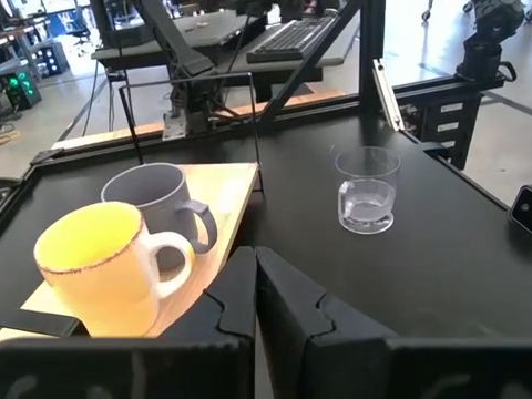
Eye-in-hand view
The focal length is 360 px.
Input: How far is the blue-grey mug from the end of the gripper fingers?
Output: About 300 mm
